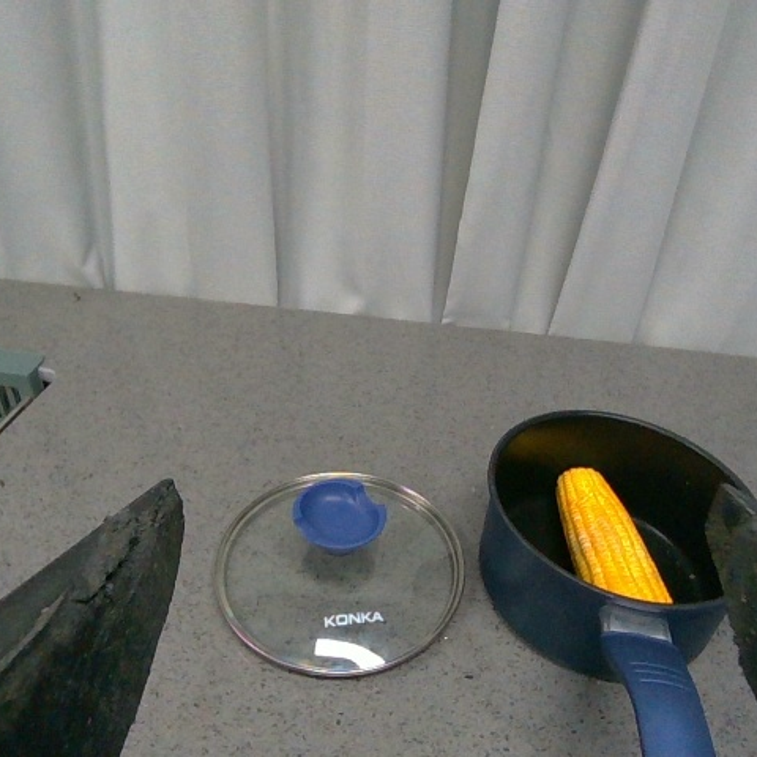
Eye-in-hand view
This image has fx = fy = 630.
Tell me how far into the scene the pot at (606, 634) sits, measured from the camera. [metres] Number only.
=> 0.315
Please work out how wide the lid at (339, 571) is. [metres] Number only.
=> 0.165
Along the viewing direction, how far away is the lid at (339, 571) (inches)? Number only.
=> 16.7
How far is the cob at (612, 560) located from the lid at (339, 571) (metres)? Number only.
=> 0.175
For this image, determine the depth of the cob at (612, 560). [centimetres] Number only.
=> 37.4
